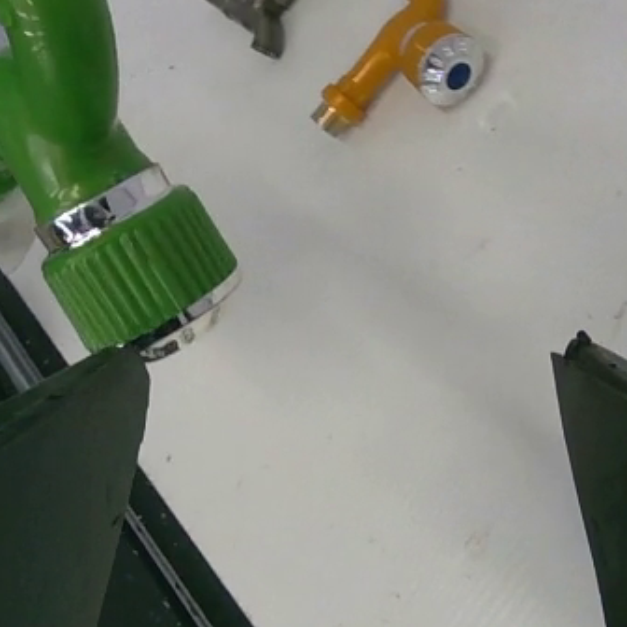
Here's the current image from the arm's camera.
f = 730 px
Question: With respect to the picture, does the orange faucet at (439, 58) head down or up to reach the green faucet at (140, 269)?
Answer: Down.

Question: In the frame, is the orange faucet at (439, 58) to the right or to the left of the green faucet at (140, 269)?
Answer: Right.

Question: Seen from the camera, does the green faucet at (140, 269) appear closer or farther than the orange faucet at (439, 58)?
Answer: Closer.

